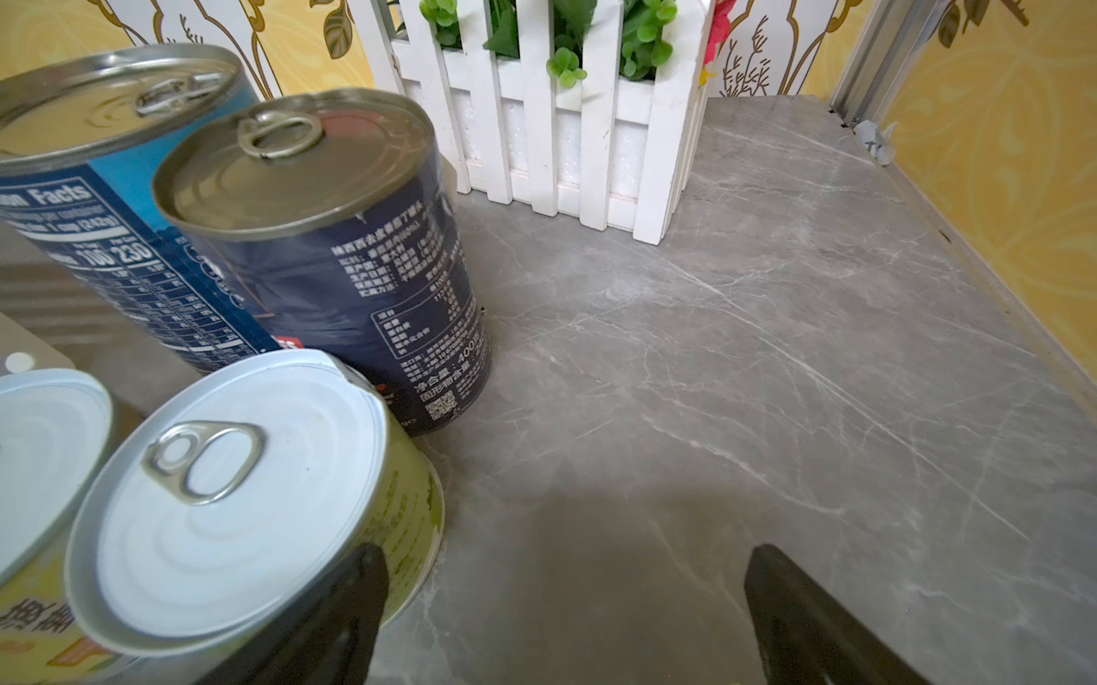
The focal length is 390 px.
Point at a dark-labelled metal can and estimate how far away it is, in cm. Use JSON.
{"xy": [303, 191], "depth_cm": 10.2}
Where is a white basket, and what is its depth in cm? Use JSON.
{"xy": [539, 144], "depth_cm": 23.9}
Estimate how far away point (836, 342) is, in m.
0.21
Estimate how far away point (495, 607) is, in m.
0.14
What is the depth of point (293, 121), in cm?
12.3
